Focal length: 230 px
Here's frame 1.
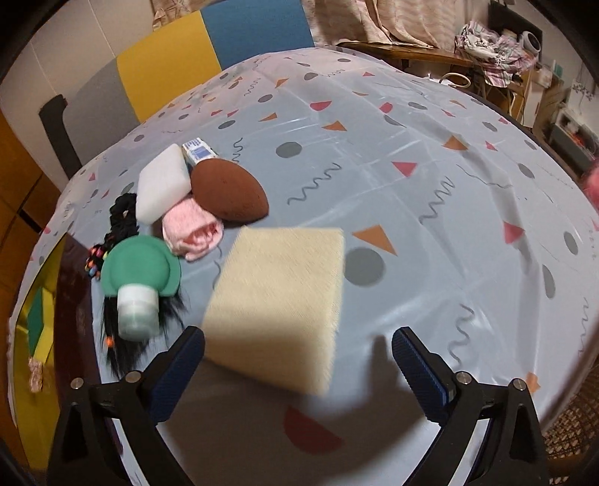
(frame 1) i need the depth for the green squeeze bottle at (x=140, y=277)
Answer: 14.5 centimeters
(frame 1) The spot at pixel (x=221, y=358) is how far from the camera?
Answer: 13.1 centimeters
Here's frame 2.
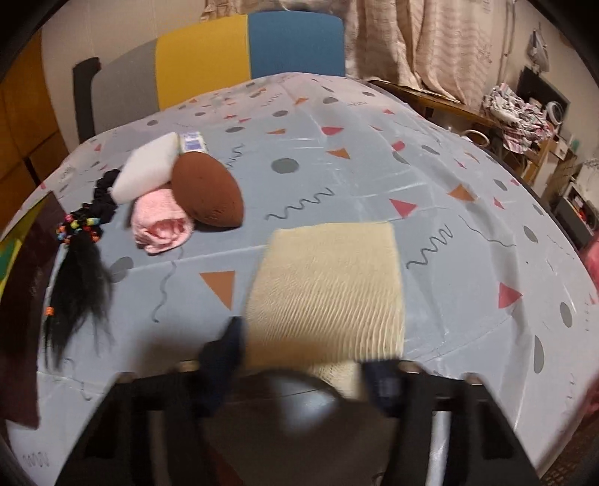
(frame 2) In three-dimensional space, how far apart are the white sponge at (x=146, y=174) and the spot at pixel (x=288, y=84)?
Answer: 45.3 centimeters
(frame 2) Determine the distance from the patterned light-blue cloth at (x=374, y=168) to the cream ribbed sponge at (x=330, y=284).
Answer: 17.2 centimeters
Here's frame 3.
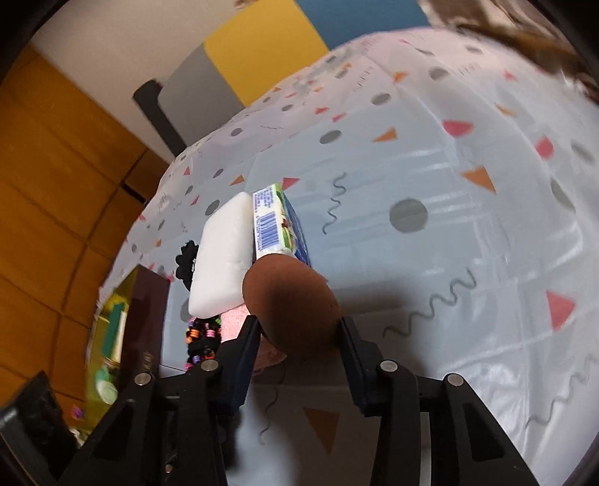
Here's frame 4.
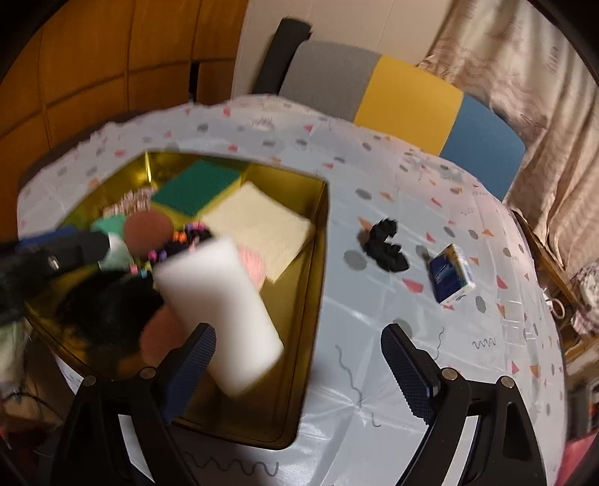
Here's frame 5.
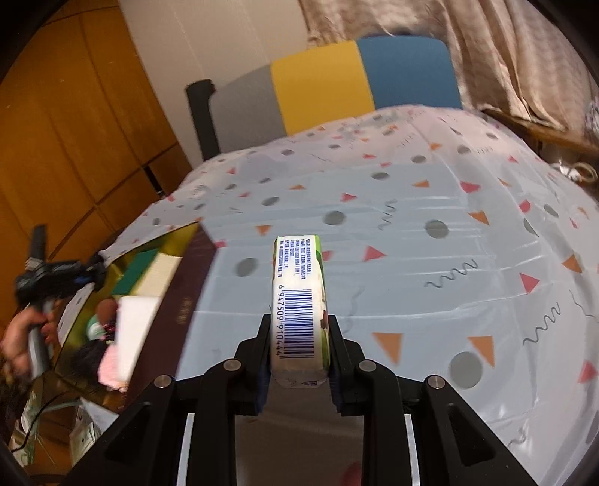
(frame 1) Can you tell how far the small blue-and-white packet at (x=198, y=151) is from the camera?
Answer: 19.0 centimeters
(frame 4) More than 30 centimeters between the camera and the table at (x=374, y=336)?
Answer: no
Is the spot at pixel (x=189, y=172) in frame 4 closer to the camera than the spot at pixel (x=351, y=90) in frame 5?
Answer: yes
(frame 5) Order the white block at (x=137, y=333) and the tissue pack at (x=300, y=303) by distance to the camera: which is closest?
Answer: the tissue pack
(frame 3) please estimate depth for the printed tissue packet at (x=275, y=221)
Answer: 15.1 centimeters
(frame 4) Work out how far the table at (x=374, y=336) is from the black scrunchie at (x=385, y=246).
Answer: 12.0 centimeters
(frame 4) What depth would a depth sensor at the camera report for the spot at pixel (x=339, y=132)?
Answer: 53.9 centimeters
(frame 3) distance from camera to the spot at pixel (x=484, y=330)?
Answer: 9.4 centimeters
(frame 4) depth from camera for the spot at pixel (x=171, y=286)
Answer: 12.7 centimeters
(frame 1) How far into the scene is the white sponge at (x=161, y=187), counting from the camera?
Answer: 16.5 centimeters
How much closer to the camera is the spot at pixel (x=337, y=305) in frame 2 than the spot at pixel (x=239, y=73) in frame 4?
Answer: 96.1 centimeters
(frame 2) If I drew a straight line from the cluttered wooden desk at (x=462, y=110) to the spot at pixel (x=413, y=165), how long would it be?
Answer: 81.2 centimeters
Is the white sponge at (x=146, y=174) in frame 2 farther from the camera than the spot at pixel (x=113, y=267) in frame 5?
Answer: no
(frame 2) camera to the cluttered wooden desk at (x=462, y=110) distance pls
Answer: 60.0 centimeters
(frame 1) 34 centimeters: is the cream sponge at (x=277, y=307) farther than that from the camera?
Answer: no
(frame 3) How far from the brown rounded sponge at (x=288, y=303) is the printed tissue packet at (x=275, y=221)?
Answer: 6.1 centimeters
